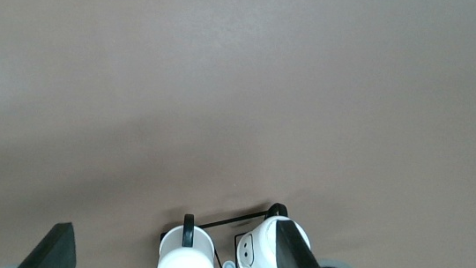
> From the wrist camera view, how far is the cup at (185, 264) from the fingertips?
37.0 centimetres
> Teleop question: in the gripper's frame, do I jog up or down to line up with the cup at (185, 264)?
down
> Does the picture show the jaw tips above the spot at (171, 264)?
yes
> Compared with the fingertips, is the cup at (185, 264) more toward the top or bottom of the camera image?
bottom
